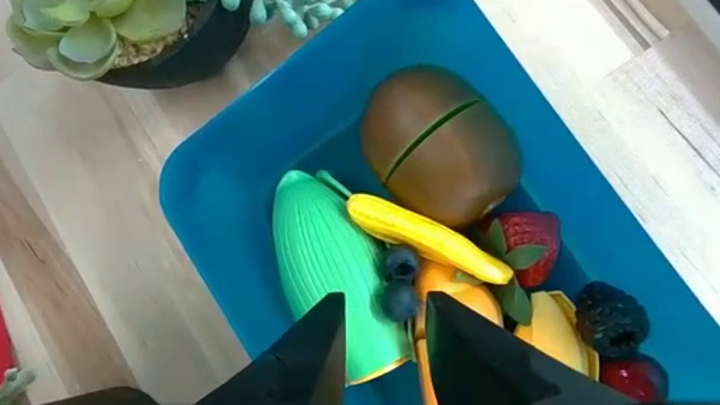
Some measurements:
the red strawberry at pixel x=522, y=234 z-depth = 0.171 metres
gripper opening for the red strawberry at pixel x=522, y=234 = 0.025 metres
